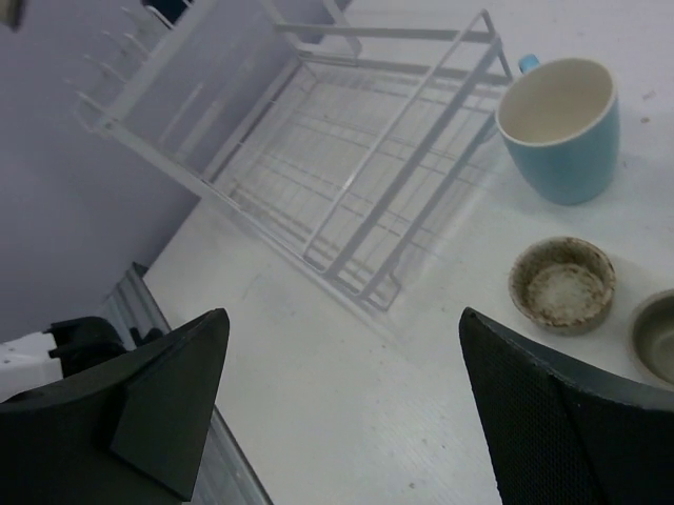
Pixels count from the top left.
[INFO] the spot at column 468, row 426 depth estimate: 0.333 m
[INFO] measured depth of the spot at column 147, row 456: 0.089 m
[INFO] the spot at column 237, row 380 z distance from camera: 0.499 m
[INFO] 3D distance between the spot at column 296, row 222 and the spot at column 237, row 380: 0.218 m
[INFO] camera depth of the spot at column 99, row 257: 0.717 m
[INFO] camera depth of the spot at column 489, row 479: 0.308 m
